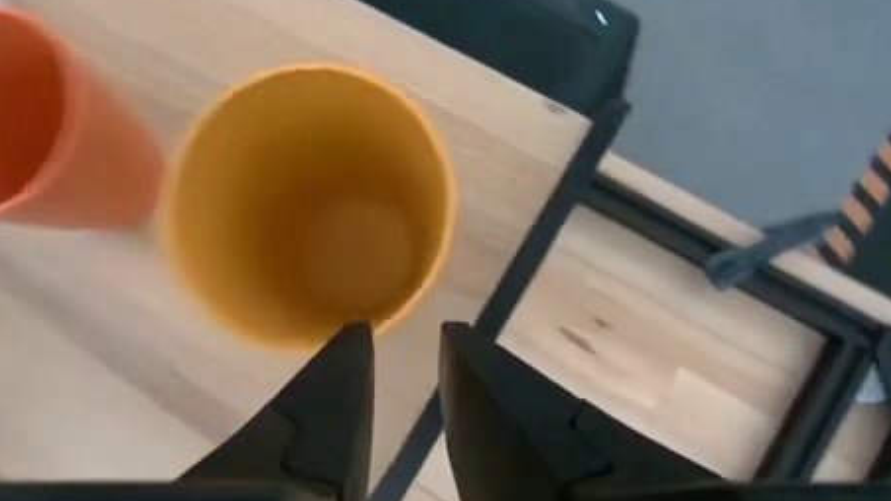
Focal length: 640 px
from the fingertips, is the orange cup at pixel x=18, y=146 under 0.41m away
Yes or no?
yes
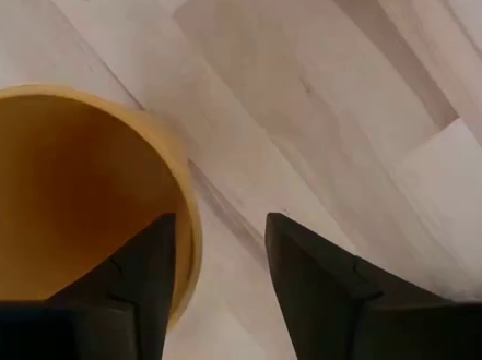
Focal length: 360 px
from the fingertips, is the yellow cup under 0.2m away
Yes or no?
yes
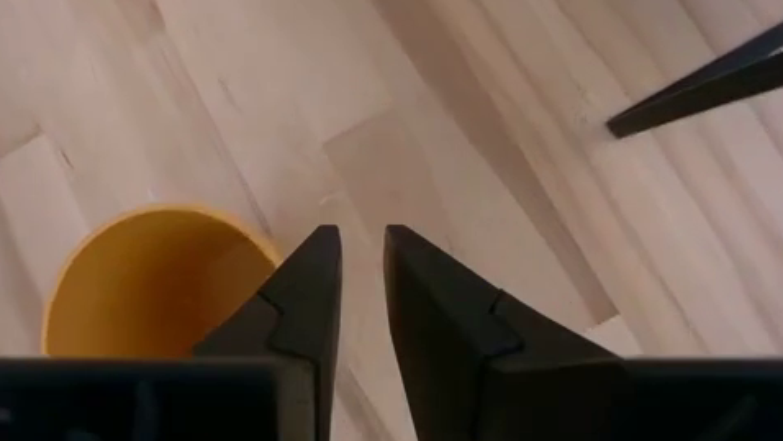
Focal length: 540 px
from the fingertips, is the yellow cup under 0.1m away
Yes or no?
no
